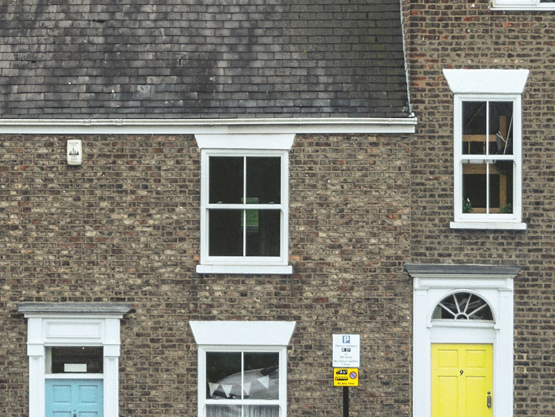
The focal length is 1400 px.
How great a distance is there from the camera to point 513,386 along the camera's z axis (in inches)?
771

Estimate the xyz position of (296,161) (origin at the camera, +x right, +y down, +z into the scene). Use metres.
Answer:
(0.25, -0.65, 19.41)

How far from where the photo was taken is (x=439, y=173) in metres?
19.5

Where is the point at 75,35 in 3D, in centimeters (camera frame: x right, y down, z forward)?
(-294, -251, 2006)

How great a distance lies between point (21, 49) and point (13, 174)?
1.96 meters

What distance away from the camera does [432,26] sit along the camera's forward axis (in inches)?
767

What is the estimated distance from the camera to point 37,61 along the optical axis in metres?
19.7

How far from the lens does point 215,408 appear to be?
19465 mm

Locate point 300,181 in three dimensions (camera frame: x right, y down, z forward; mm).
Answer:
(306, -376, 19403)

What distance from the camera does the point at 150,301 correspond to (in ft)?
63.3

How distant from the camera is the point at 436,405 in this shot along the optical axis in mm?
19708

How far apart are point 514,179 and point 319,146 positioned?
2.71 metres

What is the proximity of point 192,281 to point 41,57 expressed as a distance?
388 cm

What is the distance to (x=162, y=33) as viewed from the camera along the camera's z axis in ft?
66.1

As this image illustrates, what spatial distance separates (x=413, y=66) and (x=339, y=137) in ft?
4.66

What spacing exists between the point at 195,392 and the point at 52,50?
5256 mm

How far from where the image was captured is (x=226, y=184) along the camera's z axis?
19428 millimetres

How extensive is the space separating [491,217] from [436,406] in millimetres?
2706
